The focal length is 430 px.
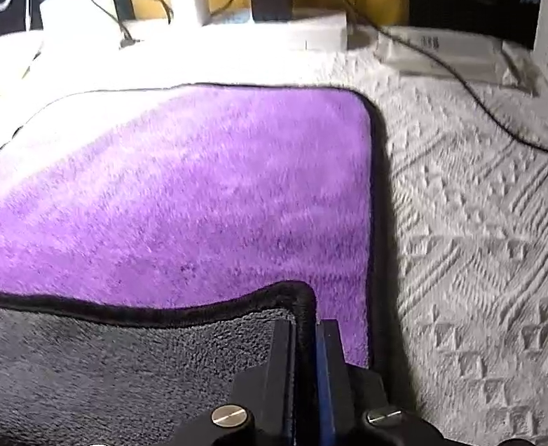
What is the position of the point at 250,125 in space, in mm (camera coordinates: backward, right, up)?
(-294, -17, 67)

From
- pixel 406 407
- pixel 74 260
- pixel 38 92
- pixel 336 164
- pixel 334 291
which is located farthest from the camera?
pixel 38 92

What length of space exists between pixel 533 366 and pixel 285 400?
12.8cm

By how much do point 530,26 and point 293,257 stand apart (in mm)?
416

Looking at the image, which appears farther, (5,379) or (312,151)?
(312,151)

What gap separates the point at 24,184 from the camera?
262 mm

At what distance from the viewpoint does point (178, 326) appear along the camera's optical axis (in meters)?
0.176

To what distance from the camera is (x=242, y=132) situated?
0.946 ft

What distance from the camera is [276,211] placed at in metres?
0.228

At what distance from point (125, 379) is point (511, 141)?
28.1 cm

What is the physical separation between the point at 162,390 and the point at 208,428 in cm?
8.7

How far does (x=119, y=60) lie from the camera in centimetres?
41.3

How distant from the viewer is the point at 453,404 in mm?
146

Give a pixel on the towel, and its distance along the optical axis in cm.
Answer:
(183,195), 24.2 cm

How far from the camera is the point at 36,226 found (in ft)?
0.756

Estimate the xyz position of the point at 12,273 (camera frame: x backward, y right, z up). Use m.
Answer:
(-0.205, -0.143, -0.027)

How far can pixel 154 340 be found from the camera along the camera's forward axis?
169 millimetres

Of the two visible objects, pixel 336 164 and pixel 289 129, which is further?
pixel 289 129
